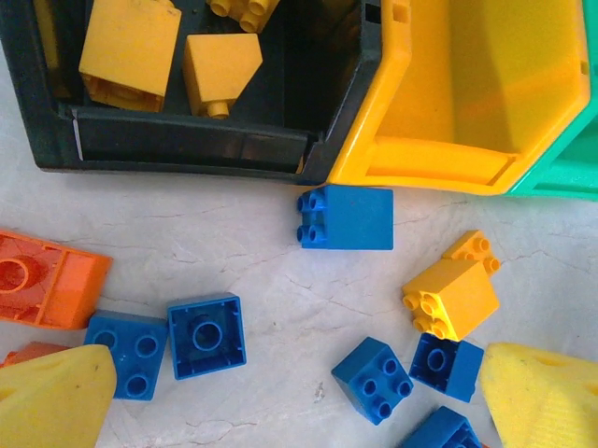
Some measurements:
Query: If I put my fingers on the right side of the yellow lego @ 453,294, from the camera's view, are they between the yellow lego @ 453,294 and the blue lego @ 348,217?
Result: no
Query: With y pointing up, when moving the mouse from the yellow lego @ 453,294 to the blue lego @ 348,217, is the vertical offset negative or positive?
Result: positive
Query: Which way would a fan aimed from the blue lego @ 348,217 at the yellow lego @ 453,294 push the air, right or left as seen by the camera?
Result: right
